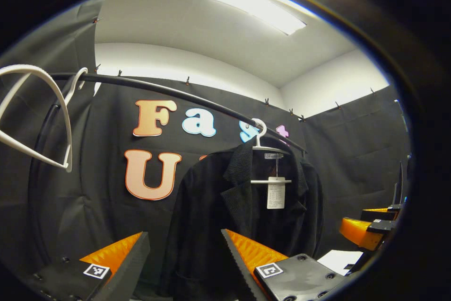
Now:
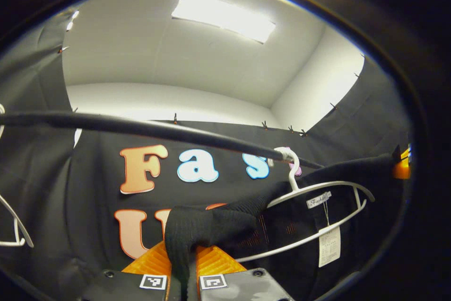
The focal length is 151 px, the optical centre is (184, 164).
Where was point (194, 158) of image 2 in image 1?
[198, 115]
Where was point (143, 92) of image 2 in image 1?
[162, 52]
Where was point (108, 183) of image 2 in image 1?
[121, 126]
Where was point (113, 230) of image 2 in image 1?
[121, 167]
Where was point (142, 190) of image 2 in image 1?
[151, 134]
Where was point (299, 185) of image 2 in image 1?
[261, 144]
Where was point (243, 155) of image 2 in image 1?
[240, 122]
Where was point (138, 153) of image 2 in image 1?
[152, 104]
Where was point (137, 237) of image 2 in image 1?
[141, 175]
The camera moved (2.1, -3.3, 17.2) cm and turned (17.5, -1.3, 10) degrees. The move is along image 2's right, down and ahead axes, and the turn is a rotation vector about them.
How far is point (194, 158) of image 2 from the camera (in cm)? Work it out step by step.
Same point in image 1: (198, 115)
Lens distortion: too large to triangulate
Depth ≈ 85.7 cm
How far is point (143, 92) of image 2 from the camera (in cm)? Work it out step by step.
Same point in image 1: (162, 52)
Lens distortion: too large to triangulate
Depth ≈ 143.3 cm
